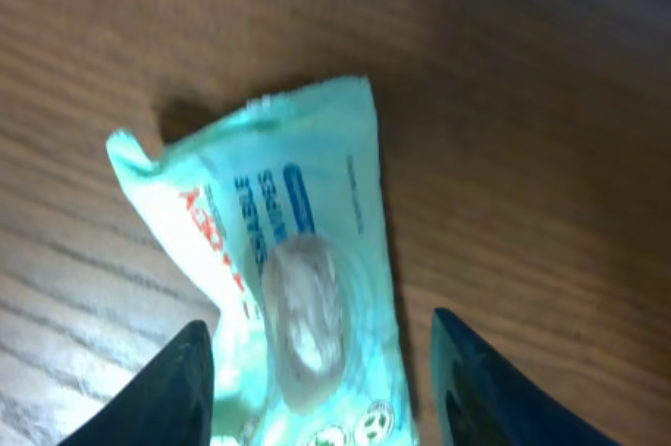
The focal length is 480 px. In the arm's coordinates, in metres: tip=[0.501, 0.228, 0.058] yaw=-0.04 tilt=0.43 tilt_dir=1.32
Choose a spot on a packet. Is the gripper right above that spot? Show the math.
Packet: pixel (257, 198)
Going straight down, the gripper lands at: (299, 319)
Offset right in the image: about -0.011 m
Offset up in the image: about 0.030 m
Image right, in the arm's axes = (cos(yaw), sin(yaw)) = (cos(-0.04), sin(-0.04)) = (0.999, -0.040)
Image up, in the arm's axes = (-sin(yaw), cos(yaw)) = (0.040, 0.999)
Move = offset right * image right + offset up * image up = -0.011 * (0.999, -0.040) + 0.030 * (0.040, 0.999) = (-0.010, 0.030) m
Goal = tip + move = (0.501, 0.228) + (-0.010, 0.030) = (0.491, 0.258) m
Distance to move = sqrt((-0.010)^2 + 0.030^2) = 0.032 m
Lined up (within 0.02 m)? 0.032 >= 0.02, so no
